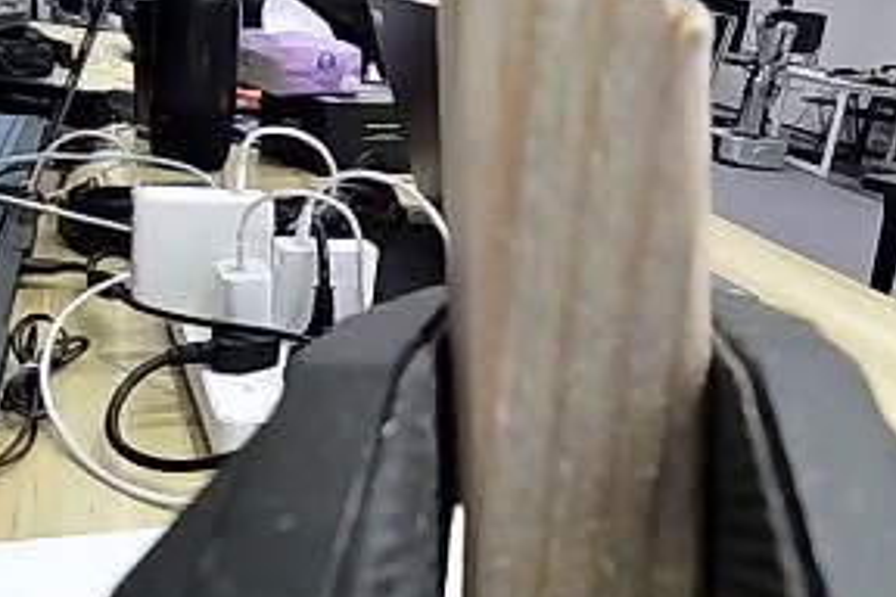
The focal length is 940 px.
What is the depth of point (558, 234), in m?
0.079
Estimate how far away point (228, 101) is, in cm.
107.9
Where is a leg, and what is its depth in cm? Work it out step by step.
Pixel: (577, 545)
Edge pixels: (462, 485), (698, 485)
Span in pixels = 698 - 462 = 236 px
Actual span ≈ 2.1 cm
Depth = focal length · actual span / span in pixels = 940 · 2.1 / 236 = 8.4 cm
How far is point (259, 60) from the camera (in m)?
1.117
